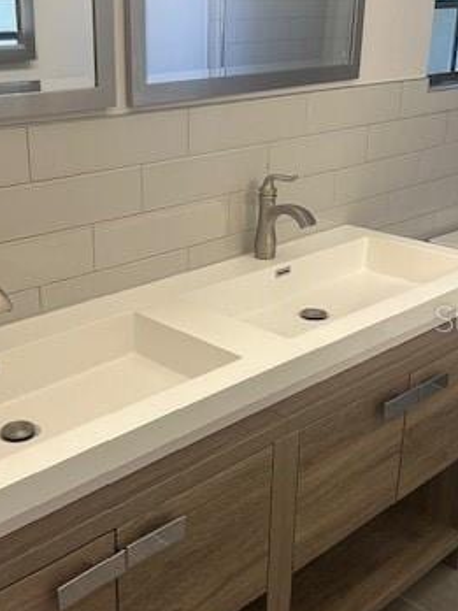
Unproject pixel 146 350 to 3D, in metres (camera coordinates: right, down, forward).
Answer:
(-0.16, 0.09, 1.58)

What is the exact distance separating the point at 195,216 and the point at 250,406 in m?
0.62

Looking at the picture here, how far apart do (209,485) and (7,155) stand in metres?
0.68

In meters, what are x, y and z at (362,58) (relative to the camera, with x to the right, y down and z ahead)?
(0.34, -0.64, 2.14)

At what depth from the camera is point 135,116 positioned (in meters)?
1.62

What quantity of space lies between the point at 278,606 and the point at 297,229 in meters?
0.93

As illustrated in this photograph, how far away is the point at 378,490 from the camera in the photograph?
5.81 feet

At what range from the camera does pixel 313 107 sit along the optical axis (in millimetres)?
2033

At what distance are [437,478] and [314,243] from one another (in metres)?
0.72

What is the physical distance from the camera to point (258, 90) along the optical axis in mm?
1852

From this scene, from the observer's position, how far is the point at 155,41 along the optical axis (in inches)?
63.2

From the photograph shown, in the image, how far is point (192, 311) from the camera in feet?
5.17

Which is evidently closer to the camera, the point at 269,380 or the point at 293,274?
the point at 269,380

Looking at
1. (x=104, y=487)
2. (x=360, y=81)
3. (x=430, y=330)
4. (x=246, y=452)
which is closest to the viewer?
(x=104, y=487)

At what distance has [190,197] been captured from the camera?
1789 millimetres

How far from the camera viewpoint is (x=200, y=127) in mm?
1759

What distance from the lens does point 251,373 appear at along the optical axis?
130cm

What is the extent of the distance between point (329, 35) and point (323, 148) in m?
0.27

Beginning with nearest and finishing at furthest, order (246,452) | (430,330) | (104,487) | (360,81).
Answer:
(104,487)
(246,452)
(430,330)
(360,81)

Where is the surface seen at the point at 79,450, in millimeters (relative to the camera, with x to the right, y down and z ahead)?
(-199, 193, 1064)

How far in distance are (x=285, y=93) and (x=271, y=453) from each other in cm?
92

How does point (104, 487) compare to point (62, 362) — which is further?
point (62, 362)

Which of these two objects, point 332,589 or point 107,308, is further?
point 332,589
